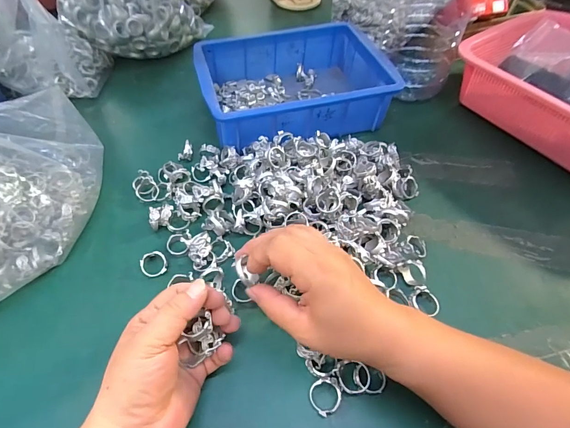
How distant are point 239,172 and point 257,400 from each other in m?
0.238

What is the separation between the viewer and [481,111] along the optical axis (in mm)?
490

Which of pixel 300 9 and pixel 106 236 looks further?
pixel 300 9

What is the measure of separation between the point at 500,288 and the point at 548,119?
21.5 cm

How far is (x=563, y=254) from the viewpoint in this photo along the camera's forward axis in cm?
38.0

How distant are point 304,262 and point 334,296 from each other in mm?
28

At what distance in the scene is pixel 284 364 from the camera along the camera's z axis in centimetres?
29.5

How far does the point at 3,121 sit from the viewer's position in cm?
35.9

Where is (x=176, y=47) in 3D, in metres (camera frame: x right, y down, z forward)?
(-0.185, -0.281, 0.561)

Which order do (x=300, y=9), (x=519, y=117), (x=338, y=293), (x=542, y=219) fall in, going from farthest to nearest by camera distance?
1. (x=300, y=9)
2. (x=519, y=117)
3. (x=542, y=219)
4. (x=338, y=293)

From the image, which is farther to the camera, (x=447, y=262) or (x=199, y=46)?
(x=199, y=46)

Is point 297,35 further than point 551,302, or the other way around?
point 297,35

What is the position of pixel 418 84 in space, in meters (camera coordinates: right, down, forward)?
(0.196, -0.193, 0.528)

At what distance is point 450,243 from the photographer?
0.384m

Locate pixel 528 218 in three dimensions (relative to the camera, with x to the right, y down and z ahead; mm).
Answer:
(270, 6, 407)

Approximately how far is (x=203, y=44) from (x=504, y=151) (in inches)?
16.95

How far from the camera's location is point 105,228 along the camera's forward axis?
0.368 m

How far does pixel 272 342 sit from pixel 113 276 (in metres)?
0.173

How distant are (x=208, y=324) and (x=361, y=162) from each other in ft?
0.863

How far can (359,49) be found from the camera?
49.7 cm

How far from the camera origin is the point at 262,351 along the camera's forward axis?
0.299 metres

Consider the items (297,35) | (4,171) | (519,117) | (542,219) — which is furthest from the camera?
(297,35)

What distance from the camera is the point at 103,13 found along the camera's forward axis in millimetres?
480
